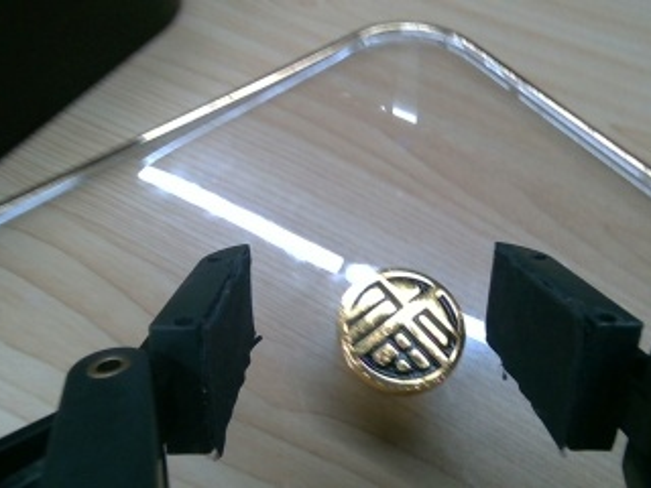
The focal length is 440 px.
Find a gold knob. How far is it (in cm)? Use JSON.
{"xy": [401, 330], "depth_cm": 13.5}
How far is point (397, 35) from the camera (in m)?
0.22
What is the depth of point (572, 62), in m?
0.21
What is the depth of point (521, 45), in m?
0.22
